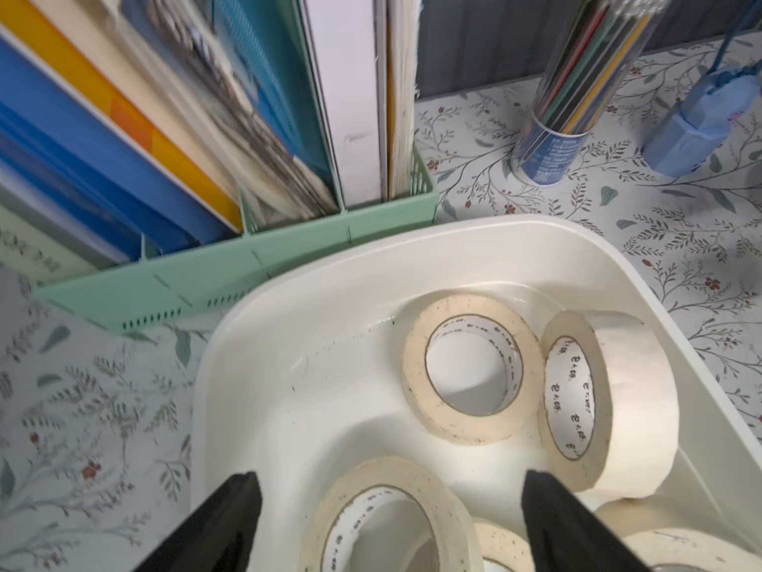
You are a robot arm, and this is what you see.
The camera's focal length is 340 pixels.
**How far is the tape roll located at x=608, y=417 displaced sideways from the gripper fingers? Measure in centimeters. Roughly is fine. Digits only. Count right as positive.**
13

**Determine the left-right offset of the mint-green file holder located at x=148, y=292 from the fingertips. Measure in centimeters. Roughly is fine. Digits only. Use signs: + is right.**
-20

**How far from the camera would you say the mint-green file holder located at x=148, y=292 is? Measure in centimeters. Roughly is fine. Digits only.**
29

**How much does the wrist need to advance for the fingertips to be even with the tape roll located at x=608, y=417? Measure in centimeters. Roughly is fine. Digits only.**
8

